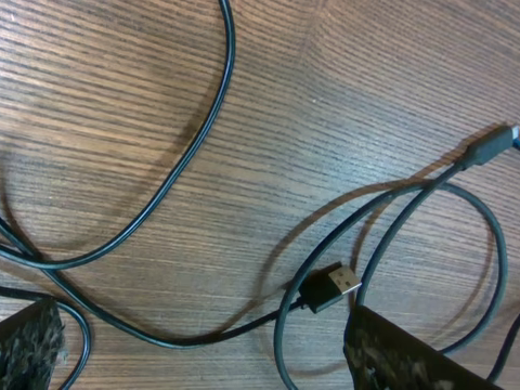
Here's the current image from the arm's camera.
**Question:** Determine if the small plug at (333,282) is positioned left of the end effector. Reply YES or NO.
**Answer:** NO.

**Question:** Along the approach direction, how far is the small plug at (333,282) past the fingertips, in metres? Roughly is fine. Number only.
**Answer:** 0.07

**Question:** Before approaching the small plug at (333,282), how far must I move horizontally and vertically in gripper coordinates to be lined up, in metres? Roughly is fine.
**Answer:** right by 0.06, down by 0.04

